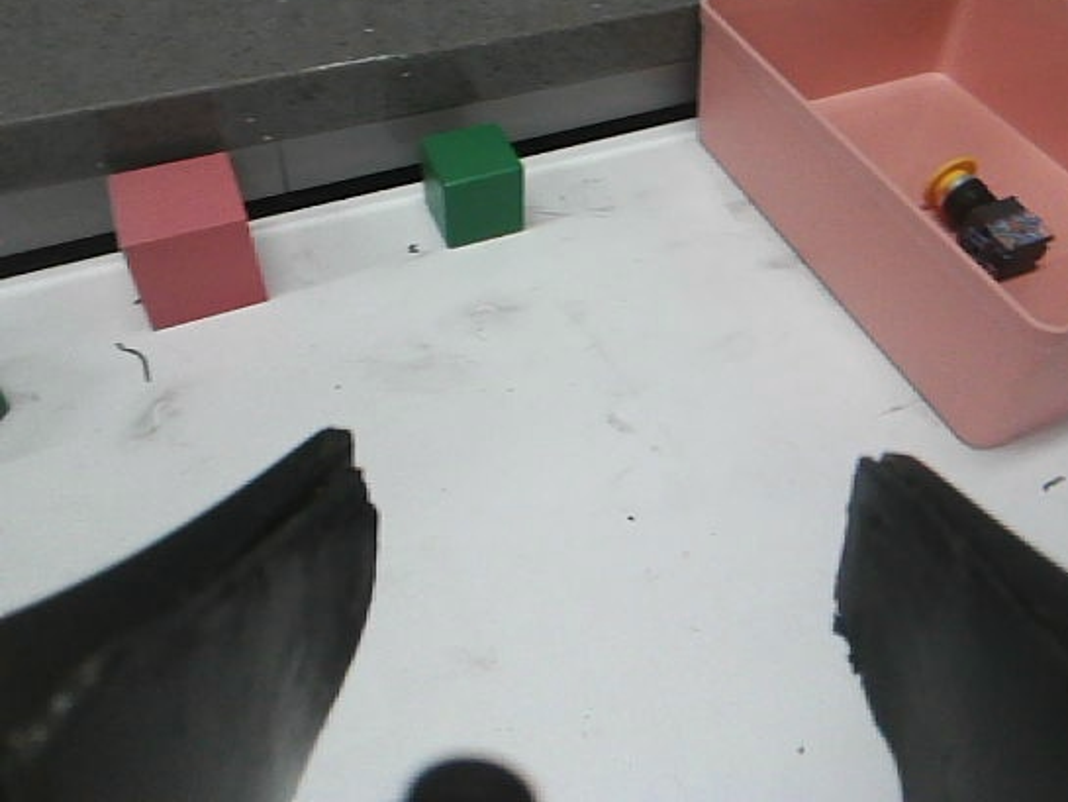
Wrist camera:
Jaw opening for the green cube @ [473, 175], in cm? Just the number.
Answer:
6.0
